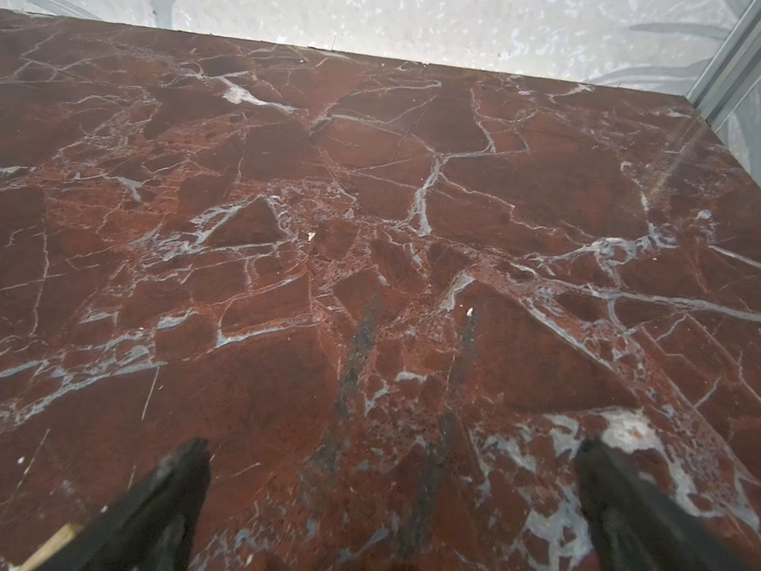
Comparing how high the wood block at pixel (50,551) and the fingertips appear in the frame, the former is lower.
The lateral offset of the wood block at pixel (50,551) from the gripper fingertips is 0.12 m to the left.
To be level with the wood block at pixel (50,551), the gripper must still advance 0.01 m.
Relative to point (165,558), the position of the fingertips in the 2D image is higher.
